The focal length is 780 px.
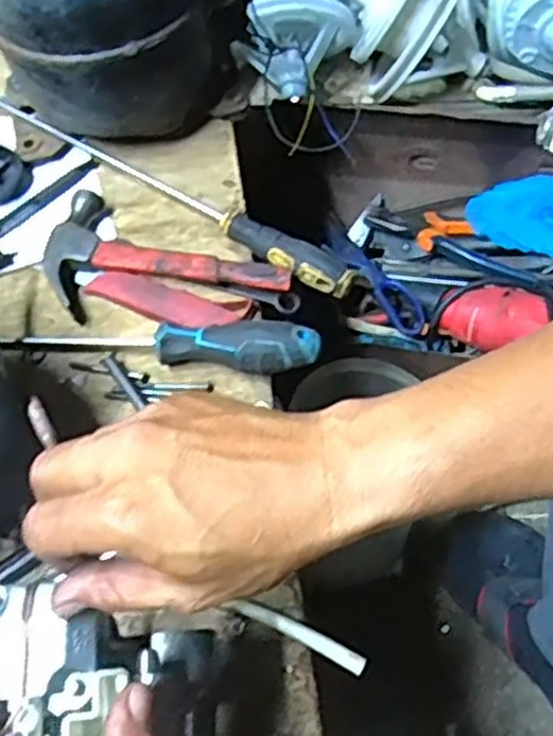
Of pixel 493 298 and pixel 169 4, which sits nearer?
pixel 169 4

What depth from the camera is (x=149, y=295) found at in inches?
22.28

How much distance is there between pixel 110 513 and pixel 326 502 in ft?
0.268

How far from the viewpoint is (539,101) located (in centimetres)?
78.2

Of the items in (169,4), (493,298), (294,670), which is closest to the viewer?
(294,670)

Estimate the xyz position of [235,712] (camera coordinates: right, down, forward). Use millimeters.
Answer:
(-23, 195, 459)

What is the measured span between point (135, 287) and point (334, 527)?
0.313m

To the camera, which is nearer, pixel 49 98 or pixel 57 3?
pixel 57 3

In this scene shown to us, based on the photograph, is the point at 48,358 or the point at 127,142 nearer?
the point at 48,358

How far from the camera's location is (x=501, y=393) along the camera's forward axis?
31.2 centimetres

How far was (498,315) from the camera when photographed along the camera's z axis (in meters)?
0.722

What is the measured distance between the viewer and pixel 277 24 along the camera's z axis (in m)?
0.784

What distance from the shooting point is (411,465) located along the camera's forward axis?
12.04 inches

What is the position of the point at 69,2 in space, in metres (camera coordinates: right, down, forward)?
(-0.134, -0.237, 0.498)

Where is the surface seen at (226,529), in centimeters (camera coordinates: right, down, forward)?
(-1.9, 6.1, 30.1)

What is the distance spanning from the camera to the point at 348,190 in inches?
33.65

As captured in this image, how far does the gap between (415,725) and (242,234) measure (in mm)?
489

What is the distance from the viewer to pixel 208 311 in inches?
21.81

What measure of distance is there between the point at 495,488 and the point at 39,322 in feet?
1.255

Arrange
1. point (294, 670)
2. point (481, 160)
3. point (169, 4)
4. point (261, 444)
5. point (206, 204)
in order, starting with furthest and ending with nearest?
point (481, 160) > point (206, 204) > point (169, 4) > point (294, 670) > point (261, 444)

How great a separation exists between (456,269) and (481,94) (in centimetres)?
19.7

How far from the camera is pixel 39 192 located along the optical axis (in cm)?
63.1

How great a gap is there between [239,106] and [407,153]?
0.255 metres
